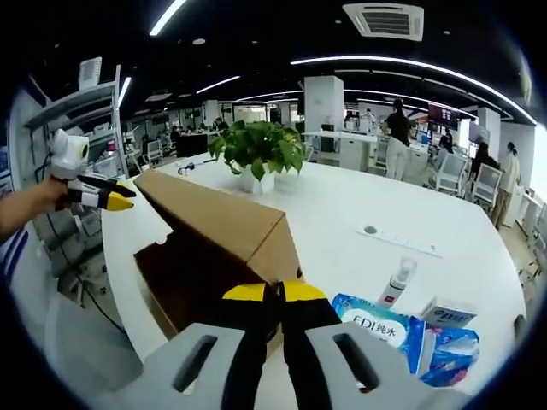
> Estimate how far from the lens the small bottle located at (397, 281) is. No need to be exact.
198 mm
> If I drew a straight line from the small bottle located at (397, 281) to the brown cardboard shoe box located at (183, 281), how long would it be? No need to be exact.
383 mm
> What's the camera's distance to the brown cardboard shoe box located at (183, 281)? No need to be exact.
311 mm
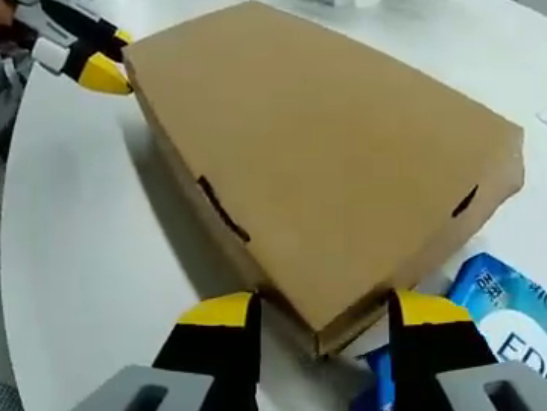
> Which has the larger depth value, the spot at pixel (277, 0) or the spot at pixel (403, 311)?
the spot at pixel (277, 0)
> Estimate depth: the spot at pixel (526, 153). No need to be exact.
237 mm
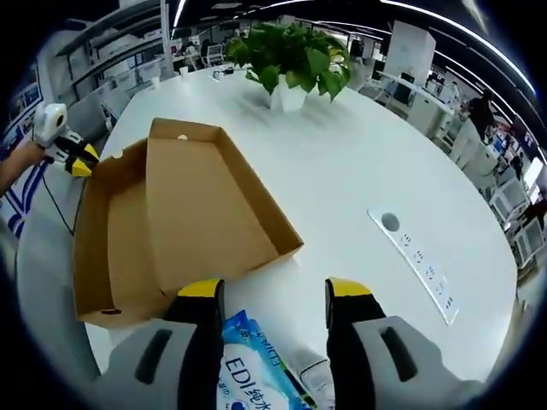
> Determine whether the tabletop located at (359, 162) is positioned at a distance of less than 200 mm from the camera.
nope
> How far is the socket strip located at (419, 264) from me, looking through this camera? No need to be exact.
221 mm
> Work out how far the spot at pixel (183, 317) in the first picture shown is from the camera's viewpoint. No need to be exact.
236 mm
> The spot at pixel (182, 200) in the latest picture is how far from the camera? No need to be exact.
211 mm
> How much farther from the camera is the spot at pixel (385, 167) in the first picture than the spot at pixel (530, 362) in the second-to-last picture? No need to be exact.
2342 mm
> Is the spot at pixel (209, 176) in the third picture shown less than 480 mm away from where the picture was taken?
yep
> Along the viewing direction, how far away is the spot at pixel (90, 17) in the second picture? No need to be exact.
235 mm
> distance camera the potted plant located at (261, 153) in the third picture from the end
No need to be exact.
616 mm
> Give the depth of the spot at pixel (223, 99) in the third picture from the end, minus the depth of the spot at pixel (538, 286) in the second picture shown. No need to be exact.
5636 mm
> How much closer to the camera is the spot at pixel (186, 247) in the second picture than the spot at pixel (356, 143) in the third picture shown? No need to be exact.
191 mm
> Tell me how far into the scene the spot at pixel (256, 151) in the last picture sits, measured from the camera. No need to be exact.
376 mm
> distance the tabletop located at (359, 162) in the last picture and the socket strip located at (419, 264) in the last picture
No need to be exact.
252 mm
